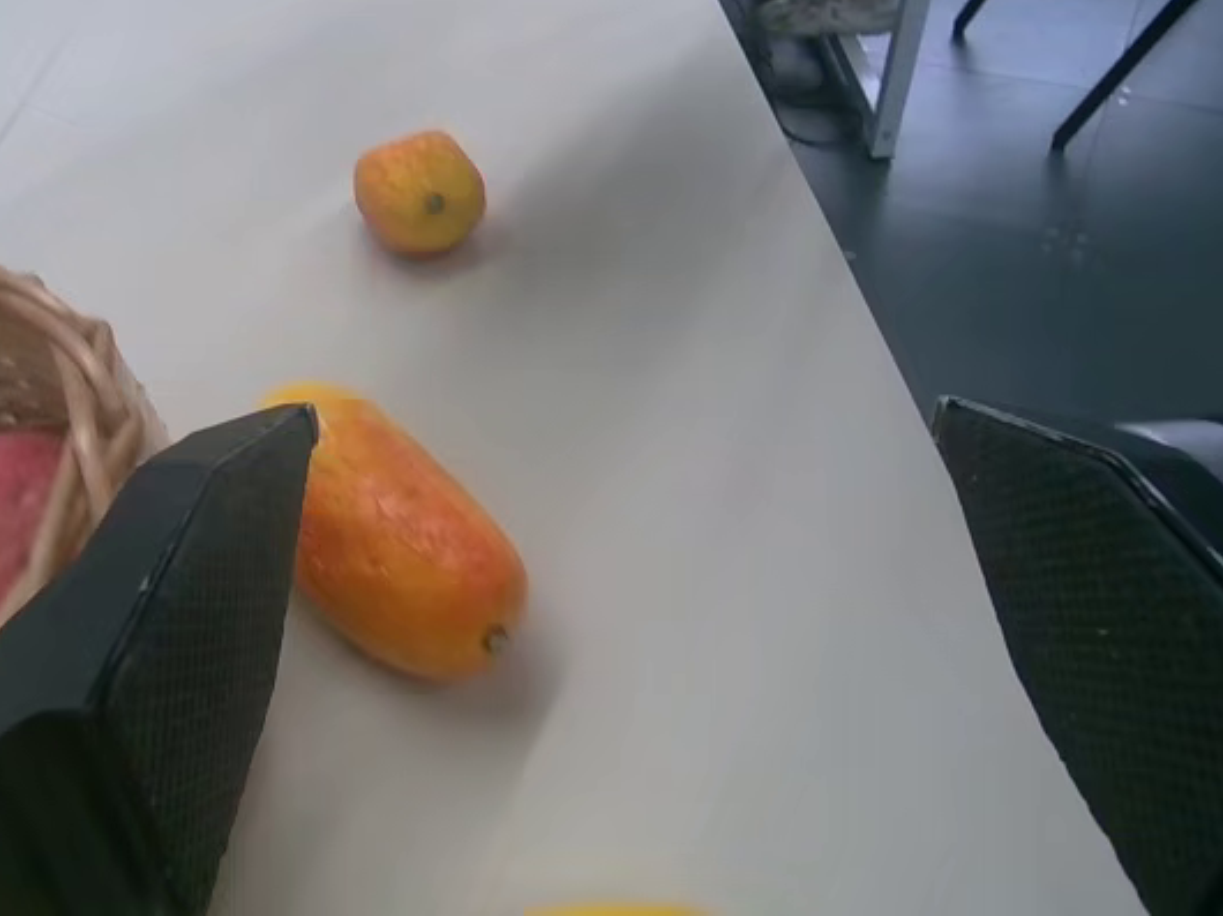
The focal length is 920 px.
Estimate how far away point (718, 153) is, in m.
0.413
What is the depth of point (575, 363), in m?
0.331
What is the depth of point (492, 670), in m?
0.248
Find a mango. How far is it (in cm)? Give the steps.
Pixel: (402, 564)
Edge pixels: (310, 601), (443, 469)
Size in the image = √((443 − 310)² + (601 − 469)²) = 187 px
Real size ≈ 4.9 cm
Depth = focal length × real size / size in the image = 920 × 4.9 / 187 = 24.1 cm
